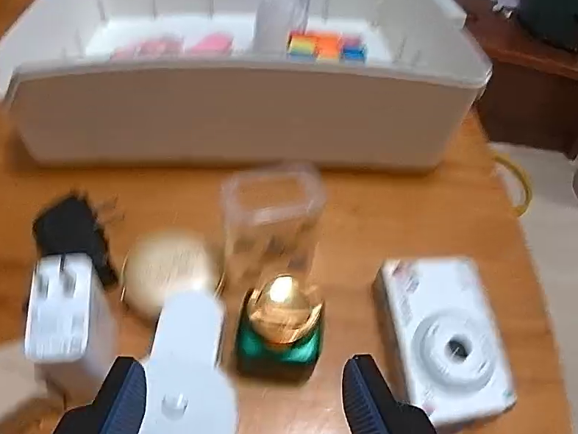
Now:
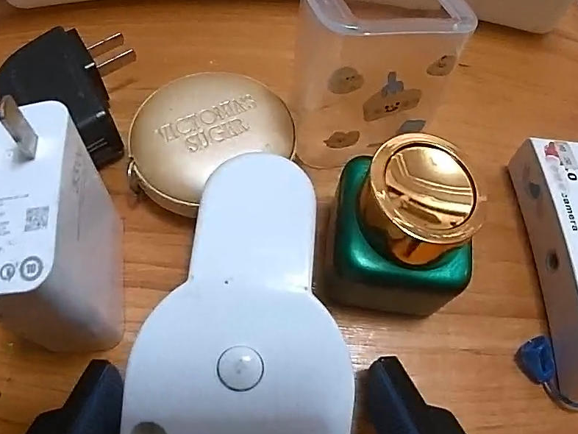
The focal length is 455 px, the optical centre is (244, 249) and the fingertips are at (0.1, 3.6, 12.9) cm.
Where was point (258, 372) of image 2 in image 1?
[184, 407]
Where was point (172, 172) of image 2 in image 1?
[146, 296]
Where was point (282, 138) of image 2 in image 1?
[213, 275]
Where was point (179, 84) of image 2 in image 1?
[152, 238]
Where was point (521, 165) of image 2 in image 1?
[381, 279]
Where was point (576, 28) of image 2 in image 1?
[466, 156]
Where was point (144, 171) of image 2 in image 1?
[130, 296]
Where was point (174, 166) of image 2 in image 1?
[148, 293]
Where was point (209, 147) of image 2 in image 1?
[169, 280]
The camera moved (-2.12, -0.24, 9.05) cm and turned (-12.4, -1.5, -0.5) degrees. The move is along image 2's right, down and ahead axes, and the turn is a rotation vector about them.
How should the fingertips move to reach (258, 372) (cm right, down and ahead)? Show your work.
Match in image 1: (184, 407)
Lens distortion: too large to triangulate
Depth by eye: about 9.3 cm
Right of the camera = (x - centre x) * depth / focal length = (258 - 244) * 9.3 / 455 = 0.3 cm
Down from the camera = (y - centre y) * depth / focal length = (372 - 249) * 9.3 / 455 = 2.5 cm
Offset = (right, down, depth) - fingertips = (0.3, 2.5, 9.3) - (0.1, 3.6, 12.9) = (0.2, -1.1, -3.6) cm
Would closing now pinch that exact spot? no
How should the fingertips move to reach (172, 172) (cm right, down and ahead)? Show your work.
Match in image 1: (146, 296)
Lens distortion: too large to triangulate
Depth by eye: about 12.8 cm
Right of the camera = (x - centre x) * depth / focal length = (172 - 244) * 12.8 / 455 = -2.0 cm
Down from the camera = (y - centre y) * depth / focal length = (172 - 249) * 12.8 / 455 = -2.2 cm
Offset = (right, down, depth) - fingertips = (-2.0, -2.2, 12.8) - (0.1, 3.6, 12.9) = (-2.1, -5.8, -0.1) cm
Would closing now pinch that exact spot? no
